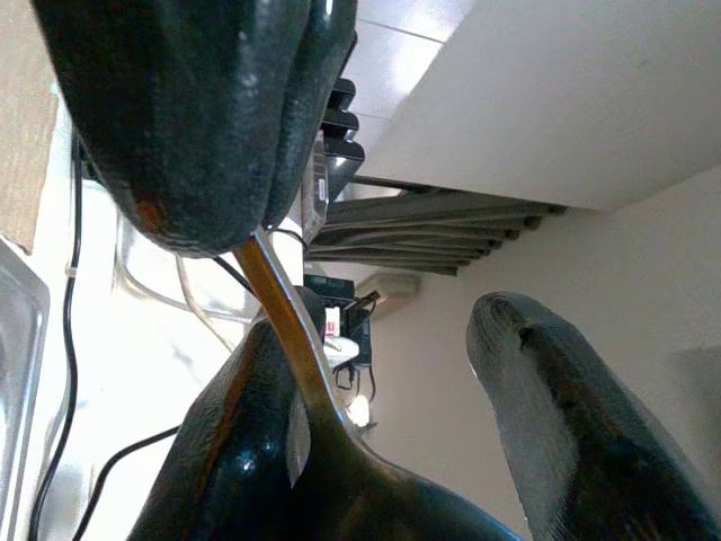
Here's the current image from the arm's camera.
### The spot at pixel (579, 336) is how far from the camera (inches)? Just the number.
2.9

### Work out whether the spot at pixel (446, 50) or the spot at pixel (107, 316) is the more distant one.
spot at pixel (446, 50)

### what is distance of the spot at pixel (6, 291) to the camera
Answer in inches. Just the number.
12.3

### What's the distance between the spot at pixel (446, 50) and the spot at pixel (221, 386) (inches)? Just the number.
44.4

